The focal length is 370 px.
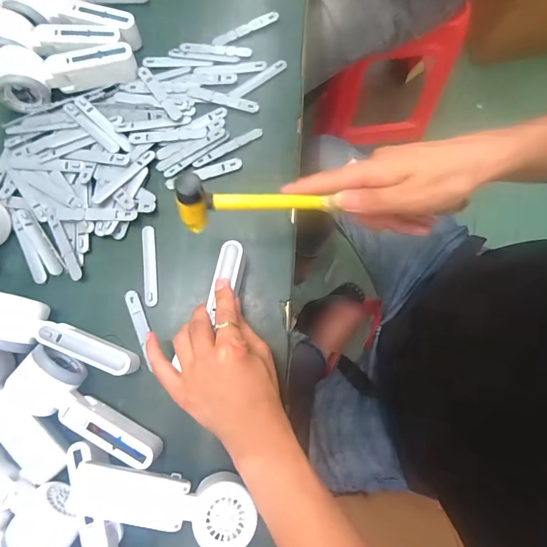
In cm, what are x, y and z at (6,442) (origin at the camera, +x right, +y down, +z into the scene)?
(-27.2, 17.3, 36.3)

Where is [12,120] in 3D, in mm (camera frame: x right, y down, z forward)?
(-329, -192, 455)

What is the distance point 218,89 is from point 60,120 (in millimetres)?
200

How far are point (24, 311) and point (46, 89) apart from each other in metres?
0.273

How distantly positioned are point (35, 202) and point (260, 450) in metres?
0.382

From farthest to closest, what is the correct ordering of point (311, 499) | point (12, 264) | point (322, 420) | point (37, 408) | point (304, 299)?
point (304, 299)
point (322, 420)
point (12, 264)
point (37, 408)
point (311, 499)

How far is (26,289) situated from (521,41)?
60.23 inches

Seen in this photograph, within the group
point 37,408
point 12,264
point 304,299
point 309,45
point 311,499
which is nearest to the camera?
point 311,499

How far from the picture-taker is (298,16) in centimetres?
49.8

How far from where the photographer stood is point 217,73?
0.475 meters

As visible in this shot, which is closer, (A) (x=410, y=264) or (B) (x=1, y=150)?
(B) (x=1, y=150)

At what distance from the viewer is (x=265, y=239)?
422 mm

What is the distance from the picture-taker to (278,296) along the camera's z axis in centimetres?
41.5

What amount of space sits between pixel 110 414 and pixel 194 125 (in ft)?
1.146

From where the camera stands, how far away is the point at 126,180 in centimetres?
43.0

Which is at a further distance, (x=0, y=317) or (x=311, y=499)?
(x=0, y=317)

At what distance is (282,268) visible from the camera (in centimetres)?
41.8

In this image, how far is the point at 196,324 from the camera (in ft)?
1.122

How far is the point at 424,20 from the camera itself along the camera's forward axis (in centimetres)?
74.8

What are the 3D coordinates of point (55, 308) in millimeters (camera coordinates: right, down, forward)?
(-248, 40, 409)

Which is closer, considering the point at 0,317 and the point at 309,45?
the point at 0,317

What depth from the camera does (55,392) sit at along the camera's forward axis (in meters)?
0.363

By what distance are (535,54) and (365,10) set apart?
916 mm
